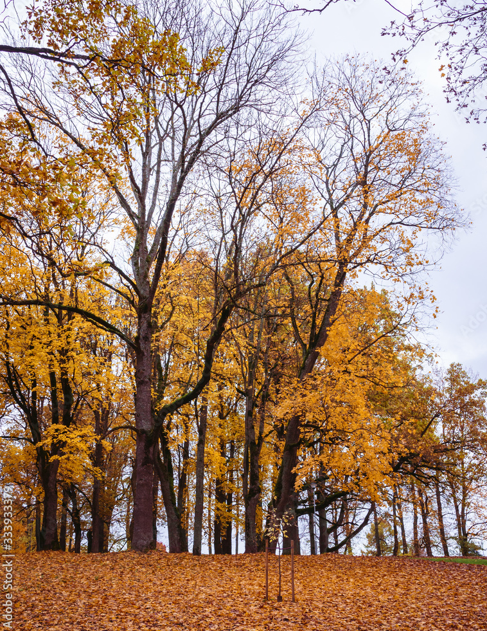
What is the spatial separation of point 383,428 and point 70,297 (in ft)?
33.0

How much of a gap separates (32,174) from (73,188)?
51 centimetres

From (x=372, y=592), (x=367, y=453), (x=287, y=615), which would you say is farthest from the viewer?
(x=367, y=453)

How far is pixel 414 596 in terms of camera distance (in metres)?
6.95

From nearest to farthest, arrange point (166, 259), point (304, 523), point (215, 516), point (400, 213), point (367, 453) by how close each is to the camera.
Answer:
point (367, 453)
point (400, 213)
point (166, 259)
point (215, 516)
point (304, 523)

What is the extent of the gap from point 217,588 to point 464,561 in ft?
26.2

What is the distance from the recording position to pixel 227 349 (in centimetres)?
1510

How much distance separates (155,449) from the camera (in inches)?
427

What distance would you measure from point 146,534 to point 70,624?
5.07 metres

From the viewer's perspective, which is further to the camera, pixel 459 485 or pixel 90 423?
pixel 90 423

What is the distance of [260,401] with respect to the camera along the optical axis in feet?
52.7

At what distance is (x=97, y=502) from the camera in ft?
57.7

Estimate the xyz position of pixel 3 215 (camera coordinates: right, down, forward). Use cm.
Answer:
(-259, -108, 456)

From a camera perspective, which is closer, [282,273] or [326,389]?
[326,389]

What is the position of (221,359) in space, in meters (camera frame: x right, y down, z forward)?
(-0.81, 1.65, 16.02)

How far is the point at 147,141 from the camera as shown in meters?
11.5

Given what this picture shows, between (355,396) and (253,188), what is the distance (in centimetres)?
568

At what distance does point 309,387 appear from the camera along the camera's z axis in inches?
464

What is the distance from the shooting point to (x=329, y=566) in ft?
32.7

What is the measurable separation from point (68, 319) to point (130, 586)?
33.6 feet

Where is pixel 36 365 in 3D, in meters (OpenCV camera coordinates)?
(-5.99, 1.45, 12.26)

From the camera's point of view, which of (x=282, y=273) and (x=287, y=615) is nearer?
(x=287, y=615)

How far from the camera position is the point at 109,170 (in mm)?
6810
